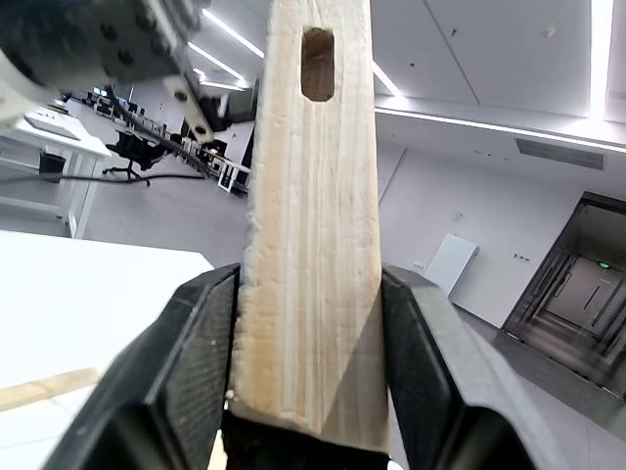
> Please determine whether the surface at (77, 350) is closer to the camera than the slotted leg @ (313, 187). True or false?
false
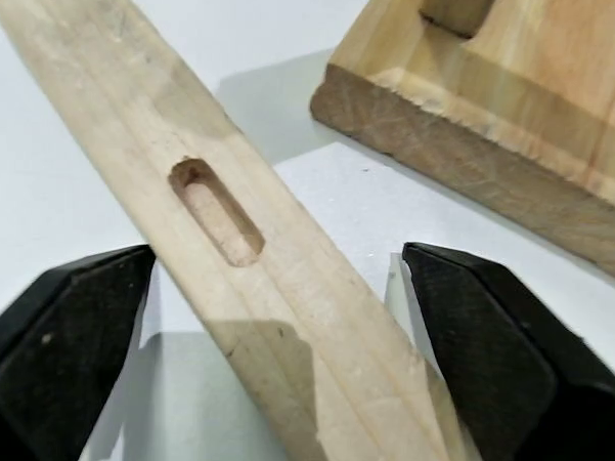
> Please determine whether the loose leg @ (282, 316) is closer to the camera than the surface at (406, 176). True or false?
true
